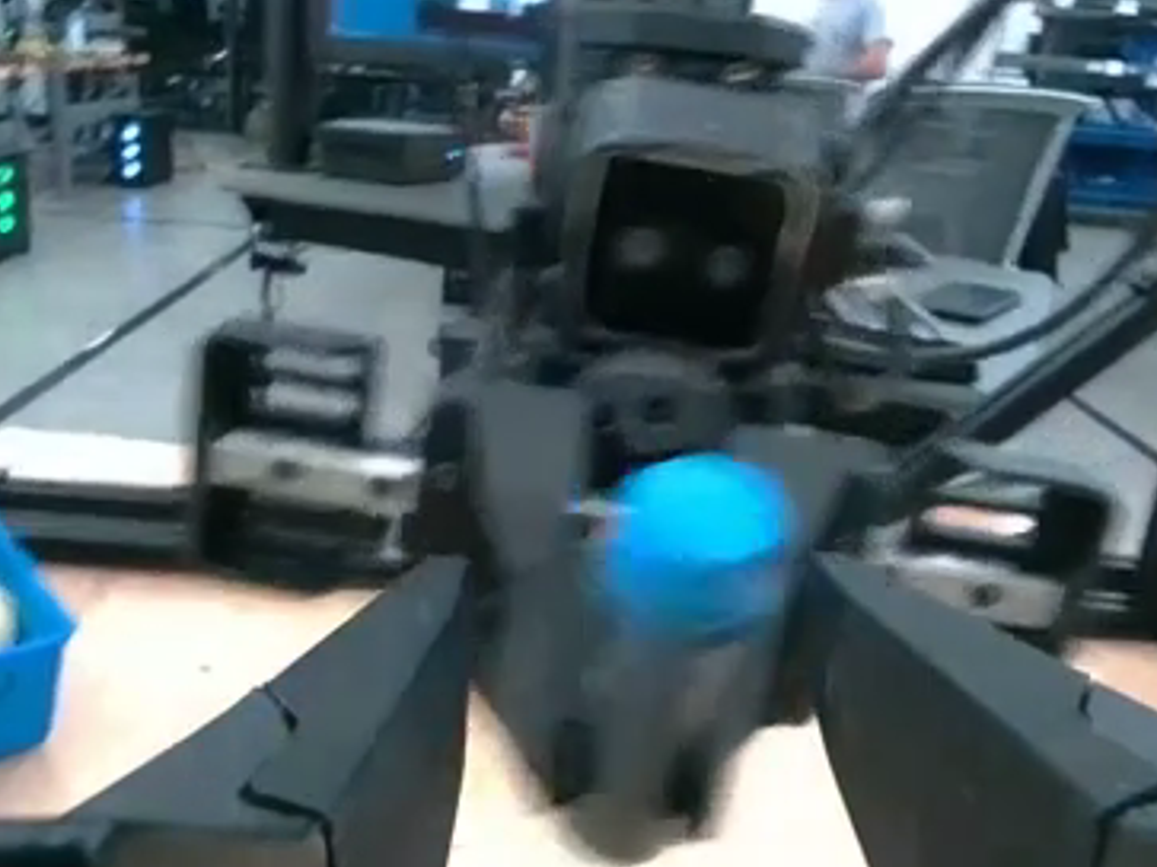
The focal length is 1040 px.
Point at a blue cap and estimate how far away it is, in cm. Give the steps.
Position in the image: (709, 521)
Opposite edges: (684, 640), (714, 457)
Apparent span = sqrt((714 - 684)**2 + (640 - 457)**2) = 185 px
Real span ~ 2.0 cm
Distance from the camera = focal length * real span / apparent span = 1040 * 2.0 / 185 = 11.2 cm
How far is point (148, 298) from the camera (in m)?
3.969
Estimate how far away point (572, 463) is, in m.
0.184
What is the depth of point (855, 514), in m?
0.195
